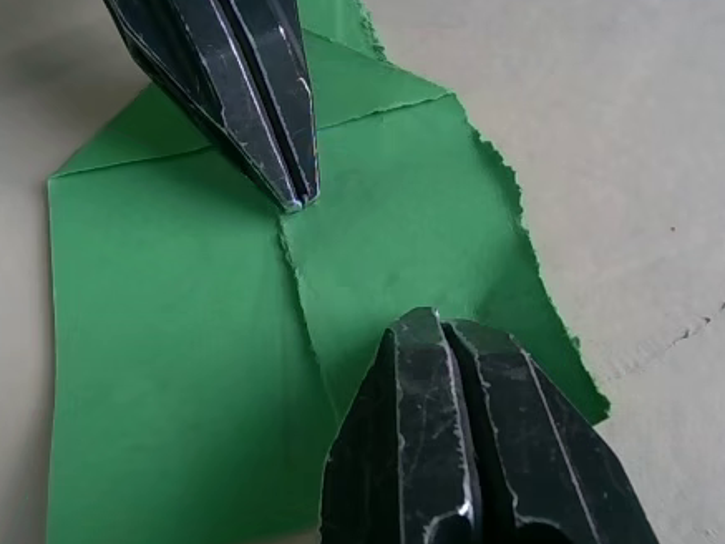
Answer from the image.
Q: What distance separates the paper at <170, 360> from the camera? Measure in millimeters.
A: 107 millimeters
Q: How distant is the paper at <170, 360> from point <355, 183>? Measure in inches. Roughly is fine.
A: 2 inches
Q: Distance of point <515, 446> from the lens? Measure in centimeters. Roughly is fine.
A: 6 centimeters
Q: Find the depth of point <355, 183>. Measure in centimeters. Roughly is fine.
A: 12 centimeters
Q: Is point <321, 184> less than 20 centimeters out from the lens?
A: Yes
